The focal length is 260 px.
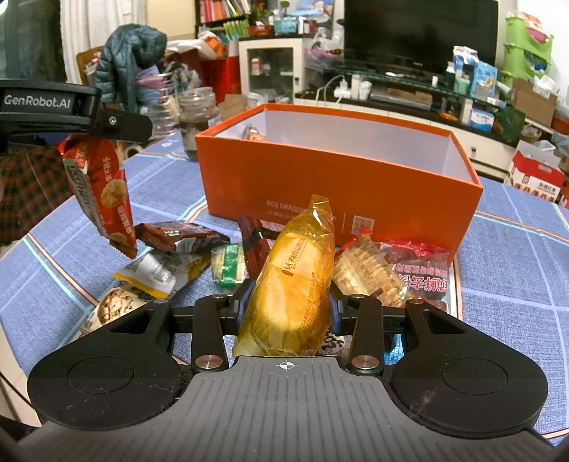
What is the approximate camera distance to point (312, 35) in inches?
56.26

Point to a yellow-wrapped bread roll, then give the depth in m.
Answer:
[292, 284], 0.111 m

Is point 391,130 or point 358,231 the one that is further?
point 391,130

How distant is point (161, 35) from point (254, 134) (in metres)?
1.37

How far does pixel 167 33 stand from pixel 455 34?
222.5cm

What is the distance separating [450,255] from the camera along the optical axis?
0.743 feet

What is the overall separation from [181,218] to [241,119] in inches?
6.07

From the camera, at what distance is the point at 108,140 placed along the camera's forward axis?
0.14 metres

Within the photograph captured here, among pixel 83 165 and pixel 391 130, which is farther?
pixel 391 130

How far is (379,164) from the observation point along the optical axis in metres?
0.20

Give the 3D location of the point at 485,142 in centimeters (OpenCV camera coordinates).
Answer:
(106.8, -44.6, 111.6)

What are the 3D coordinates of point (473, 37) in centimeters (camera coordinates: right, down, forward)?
(110.1, -112.8, 100.7)

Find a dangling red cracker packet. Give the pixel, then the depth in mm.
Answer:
(97, 188), 148 mm

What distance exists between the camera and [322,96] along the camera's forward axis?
1.46 m

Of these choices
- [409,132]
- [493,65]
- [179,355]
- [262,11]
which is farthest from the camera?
[262,11]

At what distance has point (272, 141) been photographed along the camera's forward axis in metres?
0.41

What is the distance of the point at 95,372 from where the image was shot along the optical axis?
43mm

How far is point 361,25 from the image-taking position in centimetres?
132.5

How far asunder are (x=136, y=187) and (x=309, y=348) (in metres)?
0.42
